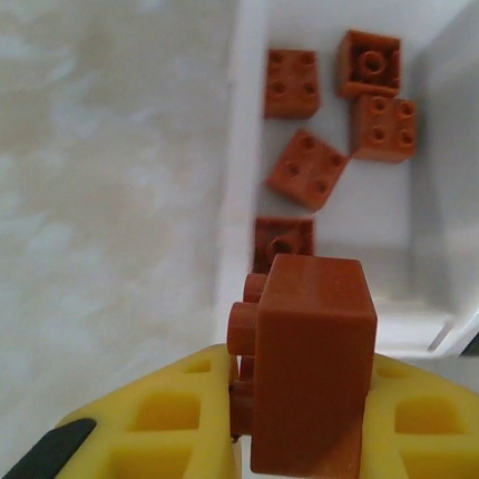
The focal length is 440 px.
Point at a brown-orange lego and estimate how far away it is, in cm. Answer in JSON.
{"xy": [311, 362], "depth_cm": 7.2}
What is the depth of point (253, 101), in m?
0.163
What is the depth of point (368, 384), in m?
0.072
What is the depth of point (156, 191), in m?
0.226
